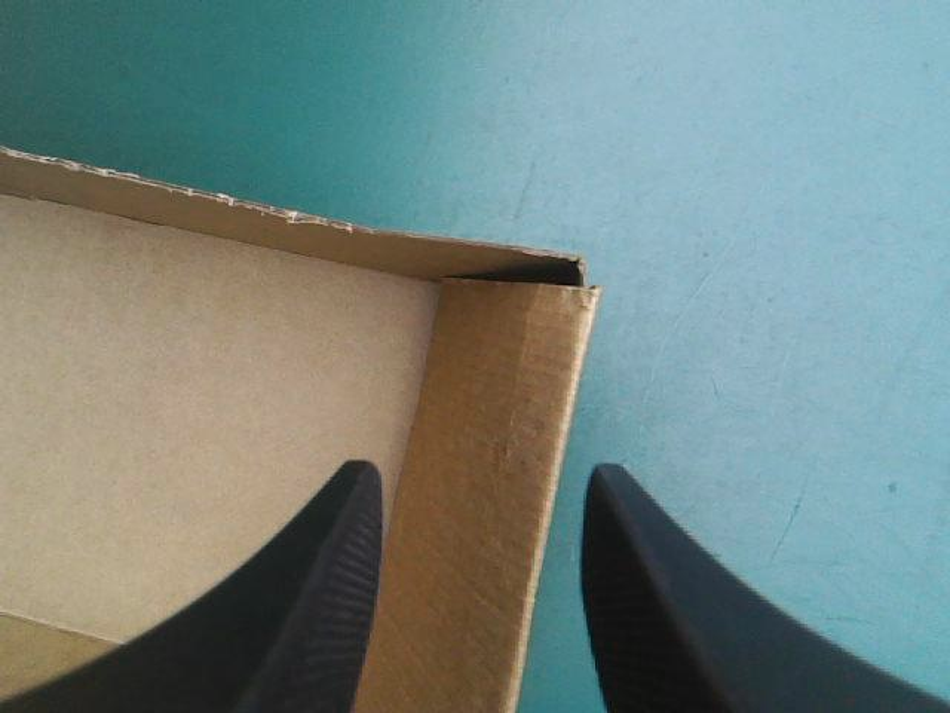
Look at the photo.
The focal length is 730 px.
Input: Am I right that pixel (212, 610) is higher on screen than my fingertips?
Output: No
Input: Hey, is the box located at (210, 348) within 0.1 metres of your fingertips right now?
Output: No
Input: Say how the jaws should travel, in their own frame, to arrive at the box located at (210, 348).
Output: 0.108 metres left, 0.042 metres down, 0.170 metres forward
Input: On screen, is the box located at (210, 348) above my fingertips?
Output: Yes
